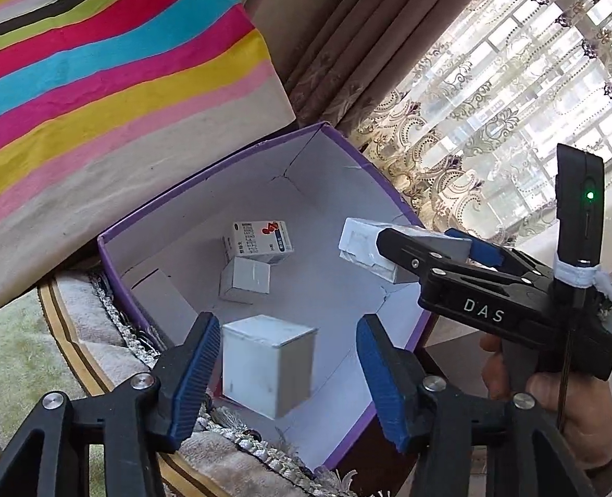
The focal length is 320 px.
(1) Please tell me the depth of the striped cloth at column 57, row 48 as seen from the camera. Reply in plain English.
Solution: Approximately 22.5 cm.
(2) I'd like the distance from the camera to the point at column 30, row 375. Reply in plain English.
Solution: The camera is 9.7 cm from the point at column 30, row 375.
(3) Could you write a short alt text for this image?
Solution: Handheld grippers working with small white boxes at an open bin beside bright striped fabric.
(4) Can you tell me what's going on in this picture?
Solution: Black grippers with blue pads are being used over an open, purple-edged bin holding several small white boxes, with colourful striped fabric and curtains around it.
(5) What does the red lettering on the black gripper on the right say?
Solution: The lettering is white rather than red, and it reads "DAS".
